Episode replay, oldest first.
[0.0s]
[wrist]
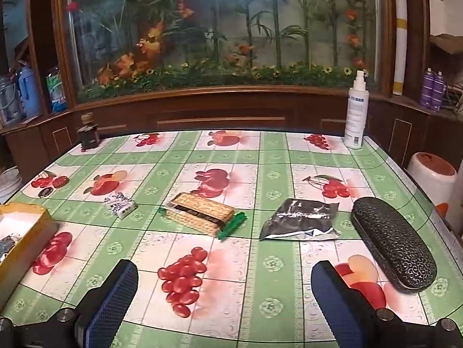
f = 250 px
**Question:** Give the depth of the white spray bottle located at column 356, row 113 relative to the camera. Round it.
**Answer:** 46 cm

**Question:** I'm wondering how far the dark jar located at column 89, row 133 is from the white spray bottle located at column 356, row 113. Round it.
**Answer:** 65 cm

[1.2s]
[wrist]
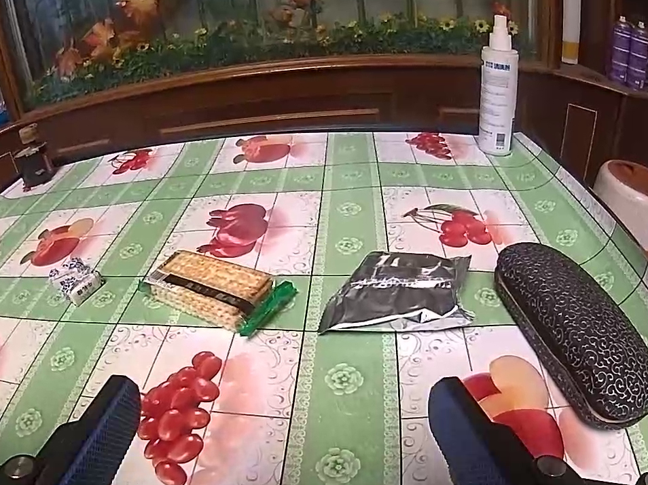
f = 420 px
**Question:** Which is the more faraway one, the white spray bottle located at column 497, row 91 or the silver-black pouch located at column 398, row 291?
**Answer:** the white spray bottle

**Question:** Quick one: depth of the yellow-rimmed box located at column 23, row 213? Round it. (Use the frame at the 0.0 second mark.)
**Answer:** 33 cm

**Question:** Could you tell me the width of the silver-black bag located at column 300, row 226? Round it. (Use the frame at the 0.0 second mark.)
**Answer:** 8 cm

